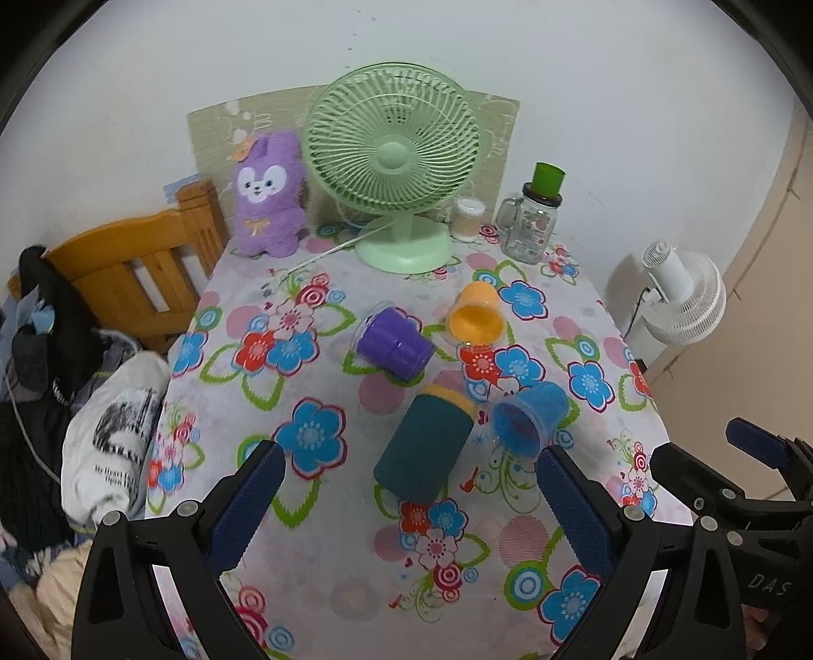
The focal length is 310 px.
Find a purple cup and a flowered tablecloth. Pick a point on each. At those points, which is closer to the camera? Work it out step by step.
Purple cup: at (394, 342), depth ≈ 33.6 cm
Flowered tablecloth: at (325, 548), depth ≈ 25.2 cm
Compare the depths: 25.2 < 33.6
Closer to the camera: flowered tablecloth
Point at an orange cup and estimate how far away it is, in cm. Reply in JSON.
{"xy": [475, 317], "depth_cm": 39.7}
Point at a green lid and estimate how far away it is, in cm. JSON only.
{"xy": [548, 180], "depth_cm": 41.3}
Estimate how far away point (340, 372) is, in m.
0.374
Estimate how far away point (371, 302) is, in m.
0.449
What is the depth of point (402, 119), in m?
0.261
